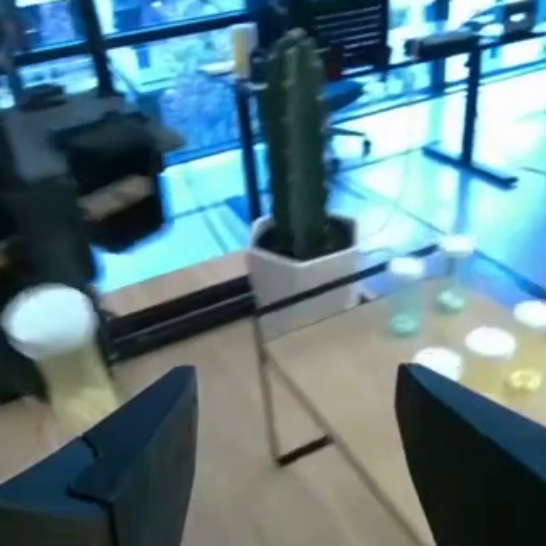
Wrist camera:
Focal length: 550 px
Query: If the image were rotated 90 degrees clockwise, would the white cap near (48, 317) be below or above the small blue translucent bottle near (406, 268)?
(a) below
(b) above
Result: b
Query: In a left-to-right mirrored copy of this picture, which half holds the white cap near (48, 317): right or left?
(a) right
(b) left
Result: a
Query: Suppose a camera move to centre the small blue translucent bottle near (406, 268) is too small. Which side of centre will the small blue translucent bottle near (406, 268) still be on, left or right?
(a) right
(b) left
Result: a
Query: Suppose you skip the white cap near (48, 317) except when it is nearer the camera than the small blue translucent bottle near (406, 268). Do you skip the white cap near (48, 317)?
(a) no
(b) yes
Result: a
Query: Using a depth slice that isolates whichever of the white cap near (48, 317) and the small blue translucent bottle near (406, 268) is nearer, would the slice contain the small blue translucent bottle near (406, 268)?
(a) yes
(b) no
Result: b
